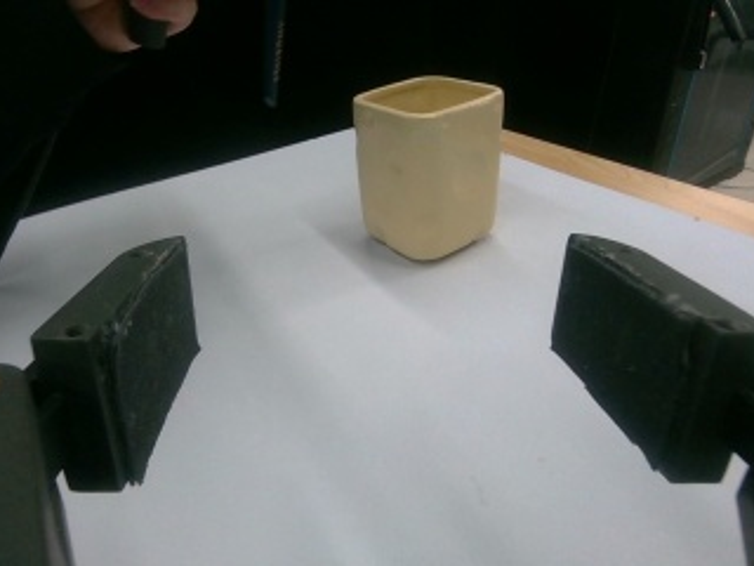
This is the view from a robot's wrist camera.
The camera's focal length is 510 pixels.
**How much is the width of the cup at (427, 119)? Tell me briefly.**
The width of the cup at (427, 119) is 3.8 in.

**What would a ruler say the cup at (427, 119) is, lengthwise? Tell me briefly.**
Taking its longest dimension, the cup at (427, 119) measures about 5.5 in.

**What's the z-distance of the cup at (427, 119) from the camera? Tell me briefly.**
Looking through the camera, the cup at (427, 119) is about 12.2 in away.

